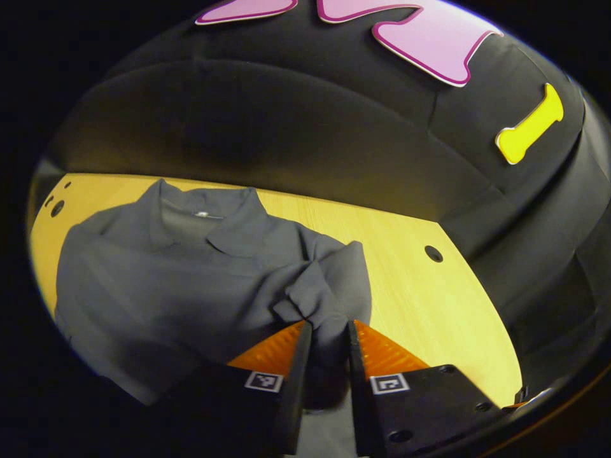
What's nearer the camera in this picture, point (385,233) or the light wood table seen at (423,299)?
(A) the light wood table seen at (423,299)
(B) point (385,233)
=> (A) the light wood table seen at (423,299)
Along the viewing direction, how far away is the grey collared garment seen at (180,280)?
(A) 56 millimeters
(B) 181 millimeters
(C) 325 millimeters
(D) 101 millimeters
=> (B) 181 millimeters
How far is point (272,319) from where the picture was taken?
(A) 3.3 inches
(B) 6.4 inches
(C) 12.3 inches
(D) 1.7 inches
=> (B) 6.4 inches
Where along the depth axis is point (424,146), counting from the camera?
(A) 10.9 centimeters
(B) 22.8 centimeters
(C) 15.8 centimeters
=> (B) 22.8 centimeters
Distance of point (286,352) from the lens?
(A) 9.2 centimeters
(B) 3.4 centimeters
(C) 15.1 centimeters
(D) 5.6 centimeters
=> (A) 9.2 centimeters
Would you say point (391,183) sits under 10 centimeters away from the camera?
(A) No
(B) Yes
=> (A) No
